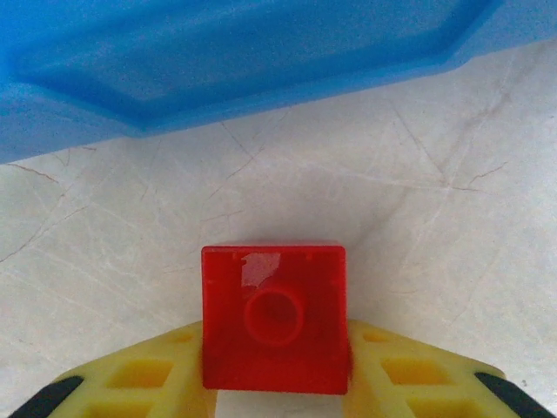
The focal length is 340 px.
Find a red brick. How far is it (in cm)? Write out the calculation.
Position in the image: (274, 318)
Opposite edges: (276, 246), (276, 391)
Apparent size = 391 - 246 = 145 px
Physical size ≈ 3.2 cm
Distance from the camera = focal length * physical size / apparent size = 340 * 3.2 / 145 = 7.5 cm
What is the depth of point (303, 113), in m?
0.098
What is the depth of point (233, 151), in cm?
10.1
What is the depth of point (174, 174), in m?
0.104
